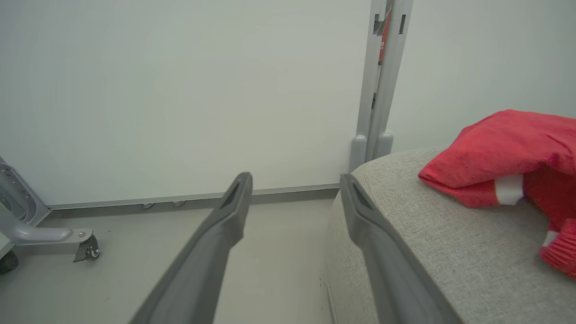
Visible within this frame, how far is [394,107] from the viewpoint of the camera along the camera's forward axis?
0.524 metres

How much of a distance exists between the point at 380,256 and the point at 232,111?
19.15 inches

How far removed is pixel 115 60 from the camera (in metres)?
0.432

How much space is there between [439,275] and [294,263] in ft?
1.302

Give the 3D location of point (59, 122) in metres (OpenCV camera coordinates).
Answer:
(-0.534, -0.088, 0.490)

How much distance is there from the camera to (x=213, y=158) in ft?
1.875

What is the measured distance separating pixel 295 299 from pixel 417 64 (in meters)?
0.564

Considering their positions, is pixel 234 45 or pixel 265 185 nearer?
pixel 234 45

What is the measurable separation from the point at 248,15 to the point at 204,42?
0.330 feet

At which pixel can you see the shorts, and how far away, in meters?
(499, 149), 0.166 meters

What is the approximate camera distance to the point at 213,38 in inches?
16.73

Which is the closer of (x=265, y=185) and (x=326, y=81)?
(x=326, y=81)

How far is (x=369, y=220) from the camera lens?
83 mm

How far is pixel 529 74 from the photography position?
485mm

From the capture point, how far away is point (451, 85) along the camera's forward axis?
49.9cm

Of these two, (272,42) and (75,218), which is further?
(75,218)

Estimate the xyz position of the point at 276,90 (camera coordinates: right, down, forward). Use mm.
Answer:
(-25, -154, 488)

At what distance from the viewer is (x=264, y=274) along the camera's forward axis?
0.502 meters
